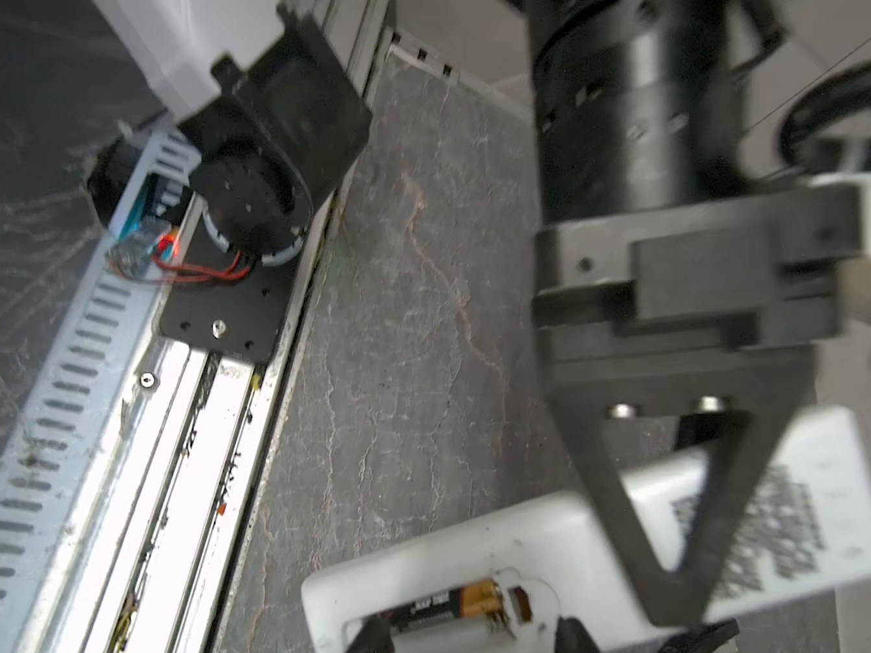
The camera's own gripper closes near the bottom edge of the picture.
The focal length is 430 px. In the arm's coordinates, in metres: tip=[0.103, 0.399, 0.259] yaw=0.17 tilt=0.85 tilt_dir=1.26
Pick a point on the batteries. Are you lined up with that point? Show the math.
Batteries: at (452, 608)
Spot straight below the gripper: (395, 598)
Gap right in the image ≈ 0.015 m
Gap up in the image ≈ -0.003 m
Image right, in the arm's axes = (cos(yaw), sin(yaw)) = (cos(0.17), sin(0.17)) = (0.986, 0.169)
Image up, in the arm's axes = (-sin(yaw), cos(yaw)) = (-0.169, 0.986)
Move = gap right · image right + gap up · image up = 0.015 · (0.986, 0.169) + (-0.003) · (-0.169, 0.986) = (0.015, 0.000) m
Target = tip + move = (0.103, 0.399) + (0.015, 0.000) = (0.118, 0.399) m
Distance to move = √(0.015² + 0.000²) = 0.015 m
Lined up (within 0.02 m)? 0.015 < 0.02, so yes
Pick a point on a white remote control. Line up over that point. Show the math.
White remote control: at (553, 558)
Spot straight below the gripper: (395, 598)
Gap right in the image ≈ 0.040 m
Gap up in the image ≈ 0.011 m
Image right, in the arm's axes = (cos(yaw), sin(yaw)) = (cos(0.17), sin(0.17)) = (0.986, 0.169)
Image up, in the arm's axes = (-sin(yaw), cos(yaw)) = (-0.169, 0.986)
Move = gap right · image right + gap up · image up = 0.040 · (0.986, 0.169) + 0.011 · (-0.169, 0.986) = (0.038, 0.018) m
Target = tip + move = (0.103, 0.399) + (0.038, 0.018) = (0.141, 0.417) m
Distance to move = √(0.038² + 0.018²) = 0.042 m
Lined up to begin with (within 0.02 m)? 0.042 ≥ 0.02, so no
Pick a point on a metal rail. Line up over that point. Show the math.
Metal rail: at (103, 471)
Spot straight below the gripper: (395, 598)
Gap right in the image ≈ -0.122 m
Gap up in the image ≈ 0.049 m
Image right, in the arm's axes = (cos(yaw), sin(yaw)) = (cos(0.17), sin(0.17)) = (0.986, 0.169)
Image up, in the arm's axes = (-sin(yaw), cos(yaw)) = (-0.169, 0.986)
Move = gap right · image right + gap up · image up = -0.122 · (0.986, 0.169) + 0.049 · (-0.169, 0.986) = (-0.129, 0.028) m
Target = tip + move = (0.103, 0.399) + (-0.129, 0.028) = (-0.026, 0.427) m
Distance to move = √((-0.129)² + 0.028²) = 0.132 m
Lined up to begin with (within 0.02 m)? 0.132 ≥ 0.02, so no
